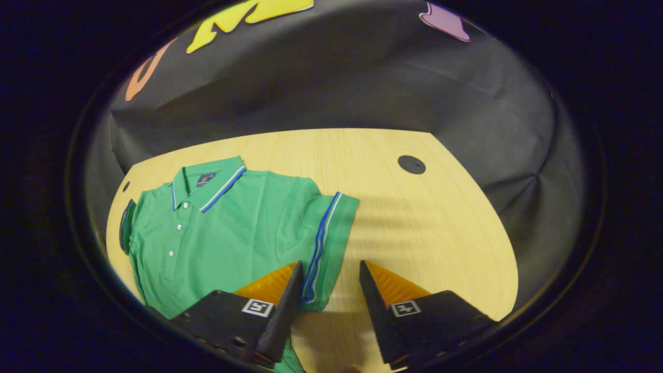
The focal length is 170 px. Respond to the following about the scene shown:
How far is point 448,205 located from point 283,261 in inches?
9.35

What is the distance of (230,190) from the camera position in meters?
0.206

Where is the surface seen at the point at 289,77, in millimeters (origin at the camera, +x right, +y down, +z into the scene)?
(-89, -268, 262)

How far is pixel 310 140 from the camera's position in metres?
0.311

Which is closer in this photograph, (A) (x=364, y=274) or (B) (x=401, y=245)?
(A) (x=364, y=274)

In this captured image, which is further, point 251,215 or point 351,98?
point 351,98

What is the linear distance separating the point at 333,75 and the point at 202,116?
357 millimetres

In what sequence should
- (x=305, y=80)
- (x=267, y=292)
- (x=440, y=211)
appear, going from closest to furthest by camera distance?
(x=267, y=292) < (x=440, y=211) < (x=305, y=80)

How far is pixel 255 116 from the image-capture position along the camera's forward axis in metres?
0.335

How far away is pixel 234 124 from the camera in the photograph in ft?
1.124

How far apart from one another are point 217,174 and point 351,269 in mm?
250

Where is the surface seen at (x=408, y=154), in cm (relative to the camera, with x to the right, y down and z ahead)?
(14.8, -8.0, 28.9)

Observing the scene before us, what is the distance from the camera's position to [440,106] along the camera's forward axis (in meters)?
0.297

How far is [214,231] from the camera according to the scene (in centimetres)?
15.5

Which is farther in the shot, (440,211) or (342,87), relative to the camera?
(342,87)

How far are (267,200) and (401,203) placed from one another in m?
0.175

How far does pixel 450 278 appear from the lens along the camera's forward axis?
0.130m

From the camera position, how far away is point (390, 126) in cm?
36.9

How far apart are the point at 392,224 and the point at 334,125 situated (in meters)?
0.298

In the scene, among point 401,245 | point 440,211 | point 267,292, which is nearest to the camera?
point 267,292

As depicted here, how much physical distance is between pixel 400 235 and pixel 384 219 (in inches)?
1.15

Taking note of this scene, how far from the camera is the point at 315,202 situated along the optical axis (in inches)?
8.10

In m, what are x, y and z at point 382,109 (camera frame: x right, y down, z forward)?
(0.116, -0.215, 0.331)
